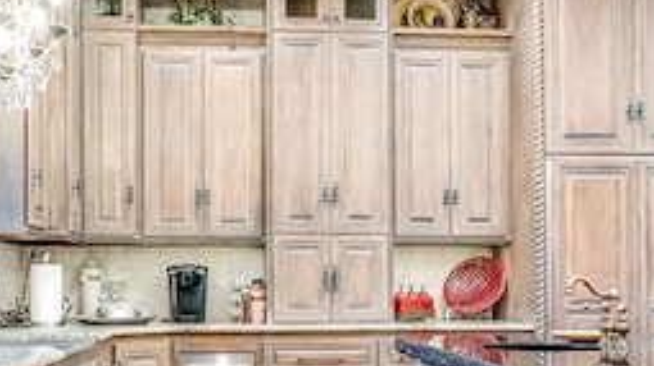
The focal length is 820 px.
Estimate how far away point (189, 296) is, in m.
4.430
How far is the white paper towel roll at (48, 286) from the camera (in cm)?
412.1
